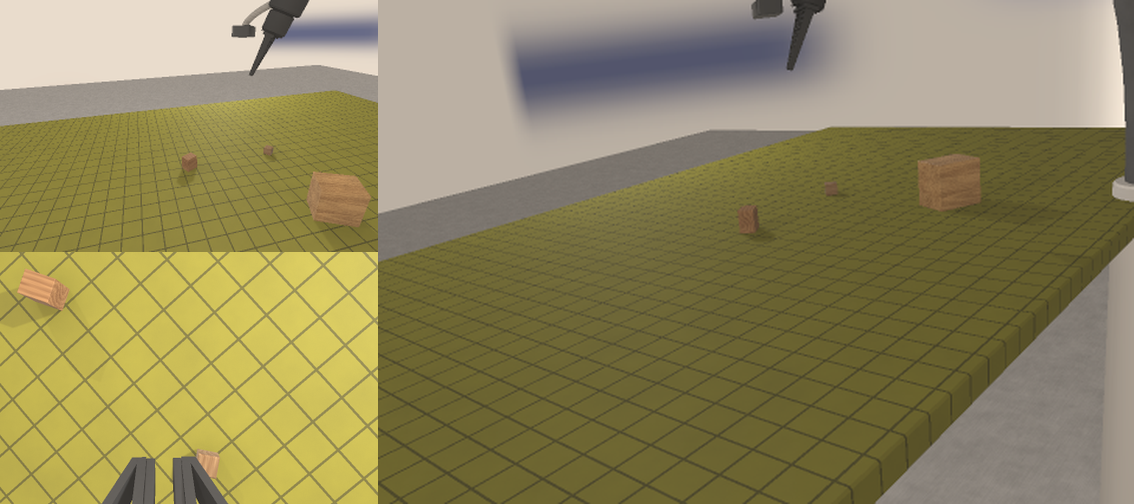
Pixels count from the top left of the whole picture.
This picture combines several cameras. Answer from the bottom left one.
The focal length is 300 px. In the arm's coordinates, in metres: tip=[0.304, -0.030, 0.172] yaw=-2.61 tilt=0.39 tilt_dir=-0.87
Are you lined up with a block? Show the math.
Block: at (43, 289)
Spot straight below the gripper: (178, 400)
Gap right in the picture ≈ -0.120 m
Gap up in the picture ≈ 0.104 m
Picture right, in the arm's axes = (cos(yaw), sin(yaw)) = (cos(-2.61), sin(-2.61)) = (-0.862, -0.507)
Picture up, in the arm's axes = (-sin(yaw), cos(yaw)) = (0.507, -0.862)
Move = gap right · picture right + gap up · picture up = -0.120 · (-0.862, -0.507) + 0.104 · (0.507, -0.862) = (0.156, -0.029) m
Target = tip + move = (0.304, -0.030) + (0.156, -0.029) = (0.460, -0.059) m
Length of the move = √(0.156² + (-0.029)²) = 0.159 m
Lined up (within 0.02 m)? 0.159 ≥ 0.02, so no
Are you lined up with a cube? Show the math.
Cube: at (208, 461)
Spot straight below the gripper: (178, 400)
Gap right in the picture ≈ 0.027 m
Gap up in the picture ≈ -0.054 m
Picture right, in the arm's axes = (cos(yaw), sin(yaw)) = (cos(-2.61), sin(-2.61)) = (-0.862, -0.507)
Picture up, in the arm's axes = (-sin(yaw), cos(yaw)) = (0.507, -0.862)
Move = gap right · picture right + gap up · picture up = 0.027 · (-0.862, -0.507) + (-0.054) · (0.507, -0.862) = (-0.051, 0.033) m
Target = tip + move = (0.304, -0.030) + (-0.051, 0.033) = (0.253, 0.003) m
Length of the move = √((-0.051)² + 0.033²) = 0.061 m
Lined up (within 0.02 m)? 0.061 ≥ 0.02, so no
